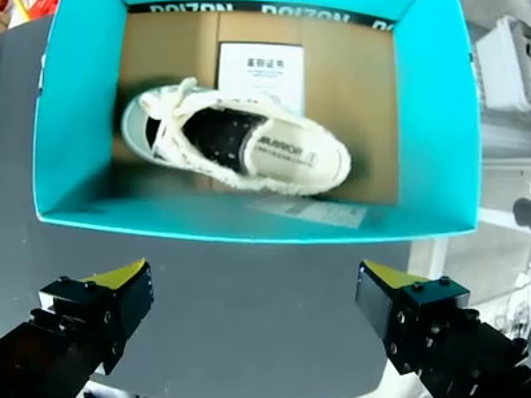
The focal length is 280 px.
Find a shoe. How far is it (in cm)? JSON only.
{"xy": [248, 144], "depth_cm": 25.5}
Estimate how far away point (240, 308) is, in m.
0.351
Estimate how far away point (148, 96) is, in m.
0.273
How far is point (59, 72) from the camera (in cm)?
21.0
